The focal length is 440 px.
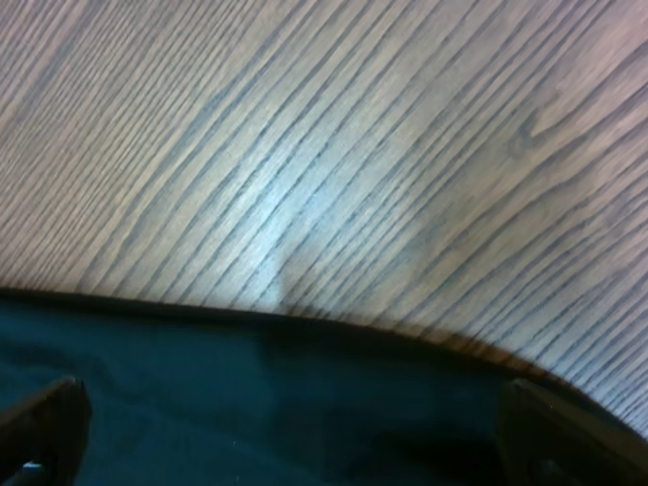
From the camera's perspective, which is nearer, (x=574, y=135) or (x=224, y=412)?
(x=574, y=135)

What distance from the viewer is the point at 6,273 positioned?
0.23m

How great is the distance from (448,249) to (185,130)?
13.9cm

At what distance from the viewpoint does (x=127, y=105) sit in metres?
0.22

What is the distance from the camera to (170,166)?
216 mm

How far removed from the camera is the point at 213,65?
0.21 metres

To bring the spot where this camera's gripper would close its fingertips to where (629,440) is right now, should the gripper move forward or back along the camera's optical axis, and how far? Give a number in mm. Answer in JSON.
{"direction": "back", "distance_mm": 26}

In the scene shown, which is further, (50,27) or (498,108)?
(50,27)

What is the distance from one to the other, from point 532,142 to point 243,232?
136 millimetres

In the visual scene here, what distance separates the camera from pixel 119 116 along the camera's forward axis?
21.8 cm

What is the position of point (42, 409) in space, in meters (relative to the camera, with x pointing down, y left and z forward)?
(0.030, 0.051, 0.075)

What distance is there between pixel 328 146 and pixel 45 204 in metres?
0.16

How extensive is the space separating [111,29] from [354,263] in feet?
0.56

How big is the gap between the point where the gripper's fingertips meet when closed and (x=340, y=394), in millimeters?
124

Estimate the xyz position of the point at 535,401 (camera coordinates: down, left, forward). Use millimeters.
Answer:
(30, -39, 85)

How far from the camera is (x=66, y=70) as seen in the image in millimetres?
220

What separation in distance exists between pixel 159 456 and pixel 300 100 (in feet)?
0.65

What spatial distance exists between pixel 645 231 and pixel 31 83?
0.30 metres

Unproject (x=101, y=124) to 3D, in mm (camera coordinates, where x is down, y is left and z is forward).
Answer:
(-62, 116, 220)

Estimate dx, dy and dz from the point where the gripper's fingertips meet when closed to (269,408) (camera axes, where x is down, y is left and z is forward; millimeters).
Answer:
(49, 20, 124)

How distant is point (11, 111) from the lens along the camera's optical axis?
0.23 metres

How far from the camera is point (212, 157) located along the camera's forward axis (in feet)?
0.70

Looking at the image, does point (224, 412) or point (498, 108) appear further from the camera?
point (224, 412)

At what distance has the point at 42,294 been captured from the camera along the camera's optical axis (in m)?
0.23

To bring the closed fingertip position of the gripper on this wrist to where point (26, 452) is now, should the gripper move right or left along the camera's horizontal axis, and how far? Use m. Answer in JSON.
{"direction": "left", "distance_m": 0.043}
